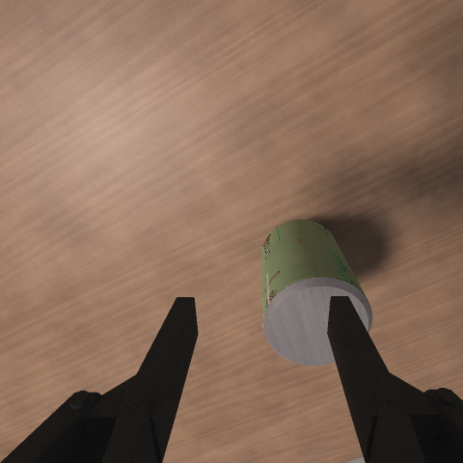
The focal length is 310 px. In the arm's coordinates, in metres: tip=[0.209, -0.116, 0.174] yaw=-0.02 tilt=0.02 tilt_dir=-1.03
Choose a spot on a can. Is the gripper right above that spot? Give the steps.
Can: pixel (305, 290)
Spot straight below the gripper: (260, 200)
Error right in the picture: about 0.027 m
Error up in the picture: about -0.024 m
Picture right, in the arm's axes = (cos(yaw), sin(yaw)) = (cos(-0.02), sin(-0.02)) = (1.000, -0.020)
Picture up, in the arm's axes = (-sin(yaw), cos(yaw)) = (0.020, 1.000)
Move = error right * picture right + error up * picture up = 0.027 * (1.000, -0.020) + (-0.024) * (0.020, 1.000) = (0.027, -0.025) m
New position = tip + move = (0.209, -0.116) + (0.027, -0.025) = (0.236, -0.141) m
Distance to move = sqrt(0.027^2 + (-0.025)^2) = 0.037 m
Lined up (within 0.02 m)? 0.037 >= 0.02, so no
